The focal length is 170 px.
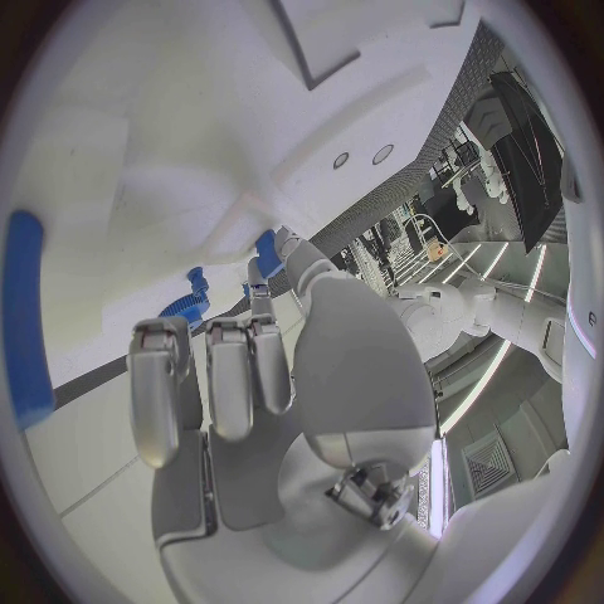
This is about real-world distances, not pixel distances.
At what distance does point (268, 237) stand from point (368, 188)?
0.131 metres

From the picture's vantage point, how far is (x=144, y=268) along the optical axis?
77 mm

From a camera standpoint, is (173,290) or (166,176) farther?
(173,290)

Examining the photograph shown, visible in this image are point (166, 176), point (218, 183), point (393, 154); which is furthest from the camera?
point (393, 154)

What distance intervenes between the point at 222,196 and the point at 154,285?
0.074 meters

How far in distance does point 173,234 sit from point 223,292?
0.478 feet

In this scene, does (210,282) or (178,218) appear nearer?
(178,218)

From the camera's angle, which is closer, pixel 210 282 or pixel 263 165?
pixel 263 165

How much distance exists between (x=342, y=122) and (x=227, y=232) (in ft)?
0.298

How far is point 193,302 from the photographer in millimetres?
153

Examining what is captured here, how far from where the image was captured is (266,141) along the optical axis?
63 millimetres

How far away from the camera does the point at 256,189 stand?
0.292 ft

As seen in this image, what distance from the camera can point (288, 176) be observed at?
94 millimetres

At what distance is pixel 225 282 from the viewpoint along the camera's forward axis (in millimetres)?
191

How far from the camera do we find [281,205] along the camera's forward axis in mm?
118

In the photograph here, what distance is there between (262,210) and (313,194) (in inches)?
1.78

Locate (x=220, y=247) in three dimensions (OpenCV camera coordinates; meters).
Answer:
(-0.057, -0.034, 0.120)

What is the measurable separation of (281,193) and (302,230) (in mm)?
84

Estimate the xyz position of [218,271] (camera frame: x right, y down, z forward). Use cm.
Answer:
(-7.6, -2.4, 15.4)

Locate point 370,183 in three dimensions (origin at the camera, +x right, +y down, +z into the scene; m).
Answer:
(0.084, -0.107, 0.162)

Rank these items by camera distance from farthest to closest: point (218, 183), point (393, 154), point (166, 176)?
point (393, 154)
point (218, 183)
point (166, 176)

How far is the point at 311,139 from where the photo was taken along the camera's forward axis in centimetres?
7.3

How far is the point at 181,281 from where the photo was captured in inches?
4.83
